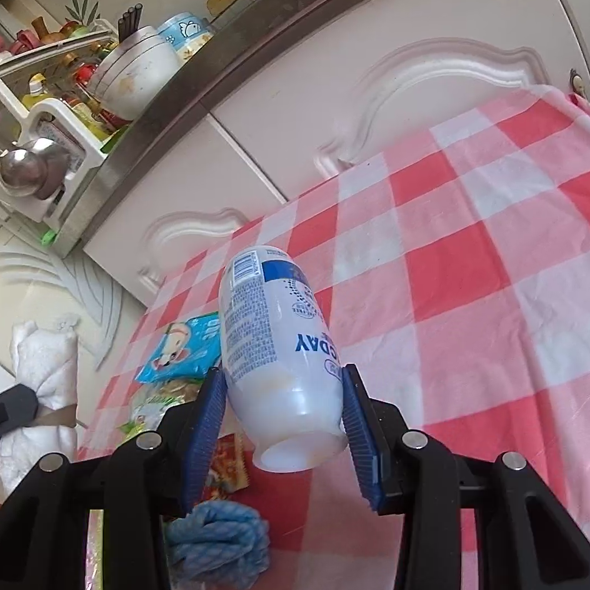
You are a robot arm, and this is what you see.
> Guess how far the white plastic bottle at 279,354 is from the lens. (in inches)
4
> How far away from the viewer does the dish rack at 20,118 sit? (in inches)
14
> Check whether the white plastic bottle at 279,354 measures more than 3 in from side to side. Write 1 for yes and 0 for no.
0
